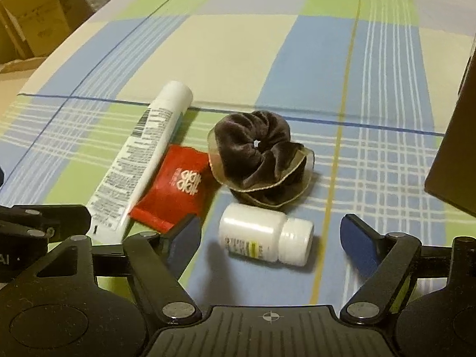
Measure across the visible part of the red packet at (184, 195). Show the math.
Physical span ≈ 3.6 cm
Endpoints: (154, 177), (203, 207)
Span in the image = √((203 - 154)² + (207 - 177)²) = 57 px
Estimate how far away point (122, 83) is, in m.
0.30
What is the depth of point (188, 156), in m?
0.20
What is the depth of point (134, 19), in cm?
40.9
